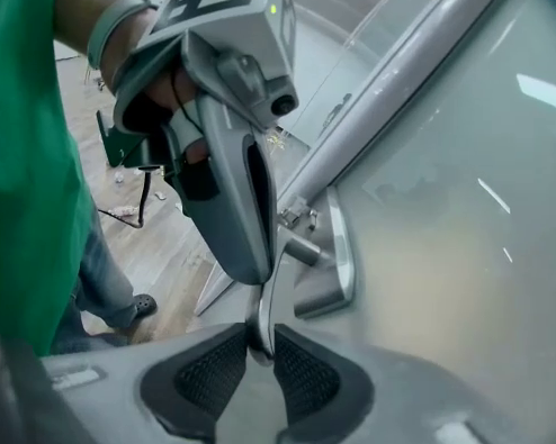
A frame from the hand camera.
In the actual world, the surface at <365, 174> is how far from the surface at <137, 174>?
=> 69.5 inches
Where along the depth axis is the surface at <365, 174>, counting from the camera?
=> 7.9 inches
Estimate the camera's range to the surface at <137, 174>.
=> 49.0 inches
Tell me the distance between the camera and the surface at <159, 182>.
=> 52.8 inches
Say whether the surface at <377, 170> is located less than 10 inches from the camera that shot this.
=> Yes
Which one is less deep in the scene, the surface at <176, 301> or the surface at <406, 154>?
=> The surface at <406, 154>
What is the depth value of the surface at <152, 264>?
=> 37.2 inches
